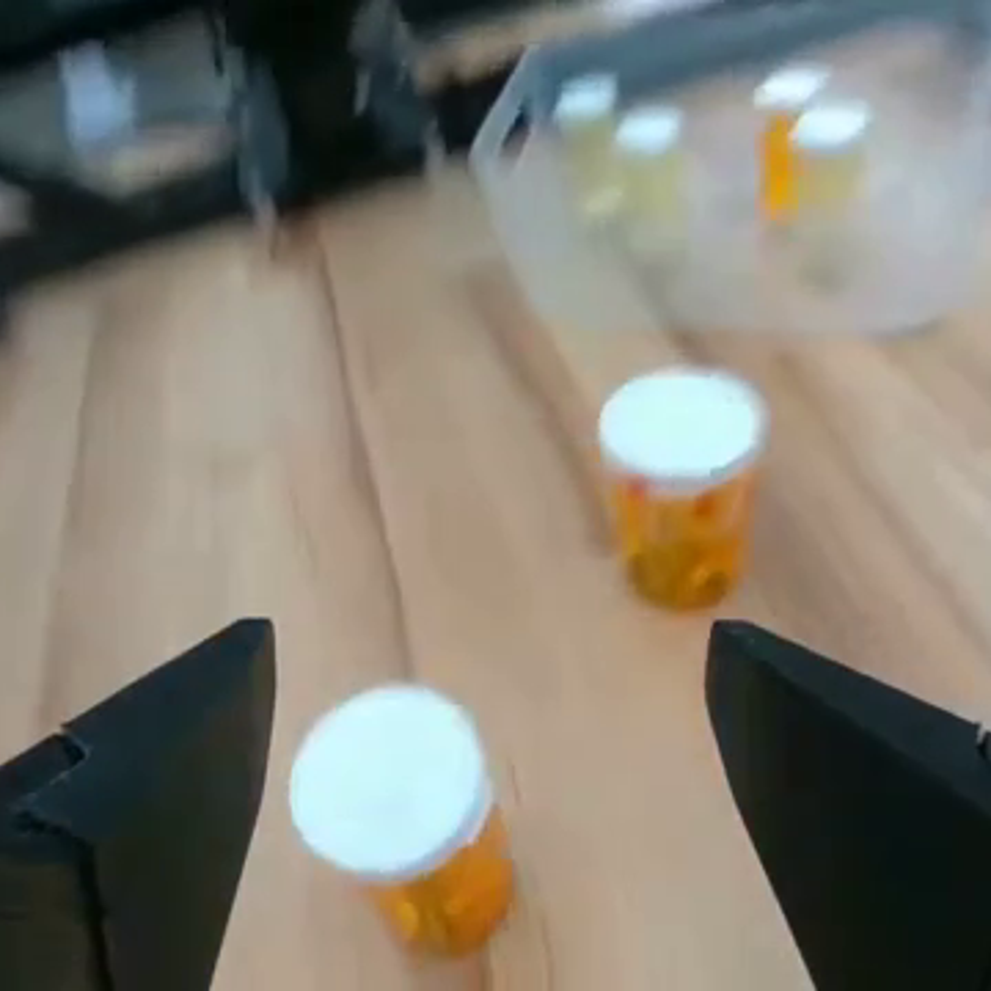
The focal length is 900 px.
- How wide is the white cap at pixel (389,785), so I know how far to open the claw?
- Around 4.3 cm.
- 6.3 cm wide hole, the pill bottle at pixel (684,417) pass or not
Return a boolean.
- True
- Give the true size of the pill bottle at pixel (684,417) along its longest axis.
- Around 7.5 cm.
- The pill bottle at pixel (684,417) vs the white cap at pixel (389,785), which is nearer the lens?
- The white cap.
